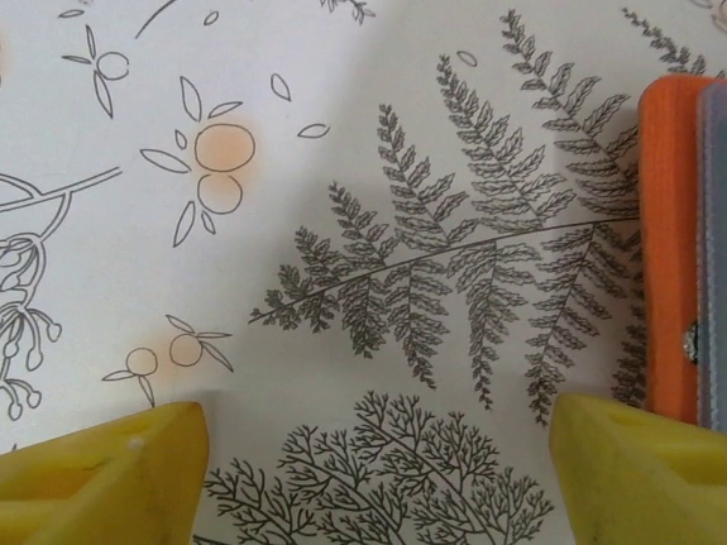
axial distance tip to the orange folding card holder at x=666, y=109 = 0.030 meters.
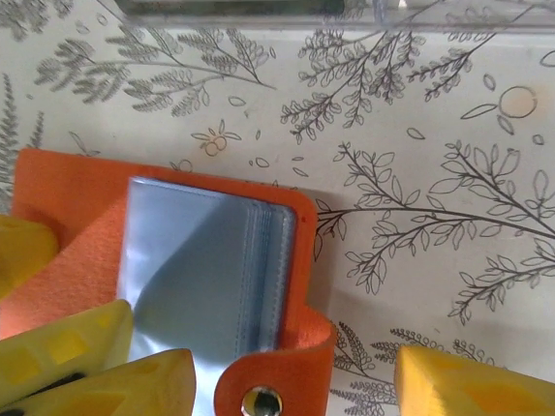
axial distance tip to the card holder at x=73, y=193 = 0.074 meters.
